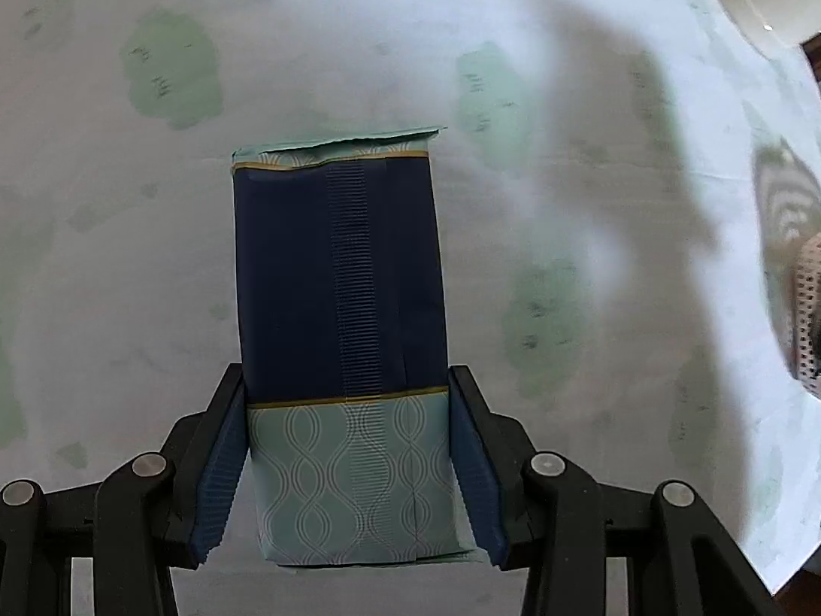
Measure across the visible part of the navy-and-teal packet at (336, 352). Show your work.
Actual span ≈ 4.9 cm
Opposite edges: (243, 361), (446, 343)
Span in pixels = √((446 − 243)² + (361 − 343)²) = 204 px
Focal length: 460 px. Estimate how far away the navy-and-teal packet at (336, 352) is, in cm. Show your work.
Distance = focal length × actual span / span in pixels = 460 × 4.9 / 204 = 11.0 cm
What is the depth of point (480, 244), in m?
0.197
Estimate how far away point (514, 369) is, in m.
0.190
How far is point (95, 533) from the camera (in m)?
0.055
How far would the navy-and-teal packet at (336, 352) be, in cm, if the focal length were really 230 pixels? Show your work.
Distance = focal length × actual span / span in pixels = 230 × 4.9 / 204 = 5.5 cm
